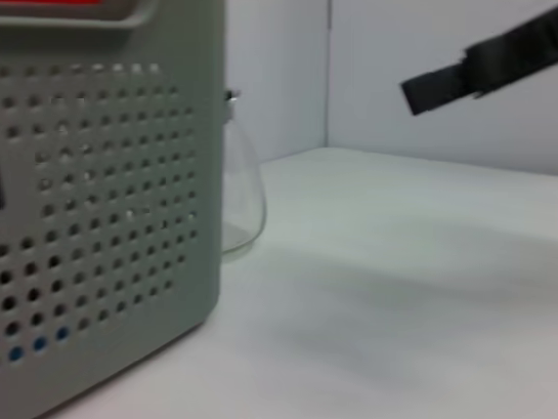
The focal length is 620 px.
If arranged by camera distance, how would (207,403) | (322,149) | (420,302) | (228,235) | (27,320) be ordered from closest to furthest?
(27,320), (207,403), (420,302), (228,235), (322,149)

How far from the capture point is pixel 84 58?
0.239m

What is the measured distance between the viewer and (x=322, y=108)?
0.883 metres

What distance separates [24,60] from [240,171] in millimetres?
257

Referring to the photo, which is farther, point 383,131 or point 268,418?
point 383,131

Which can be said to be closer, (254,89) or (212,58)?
(212,58)

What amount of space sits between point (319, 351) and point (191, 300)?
0.234ft

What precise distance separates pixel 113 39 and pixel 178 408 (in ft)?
0.513

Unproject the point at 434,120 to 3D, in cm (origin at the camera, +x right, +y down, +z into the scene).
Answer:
(20.4, -11.7, 81.7)

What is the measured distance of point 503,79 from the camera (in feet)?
0.973

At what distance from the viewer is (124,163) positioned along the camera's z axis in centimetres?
26.5

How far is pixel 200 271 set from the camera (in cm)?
32.3

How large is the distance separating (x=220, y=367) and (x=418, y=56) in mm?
609

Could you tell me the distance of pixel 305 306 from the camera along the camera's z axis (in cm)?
37.4

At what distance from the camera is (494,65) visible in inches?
11.69

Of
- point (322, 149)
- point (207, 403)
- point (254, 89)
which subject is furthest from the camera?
point (322, 149)

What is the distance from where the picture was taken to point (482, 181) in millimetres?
702

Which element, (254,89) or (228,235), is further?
(254,89)

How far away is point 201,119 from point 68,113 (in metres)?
0.078

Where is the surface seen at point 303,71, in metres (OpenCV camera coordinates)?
(0.033, -0.183, 0.829)

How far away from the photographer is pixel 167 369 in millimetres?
303

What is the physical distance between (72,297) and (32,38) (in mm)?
101

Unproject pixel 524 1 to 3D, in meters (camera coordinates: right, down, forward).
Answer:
(0.285, -0.242, 0.730)
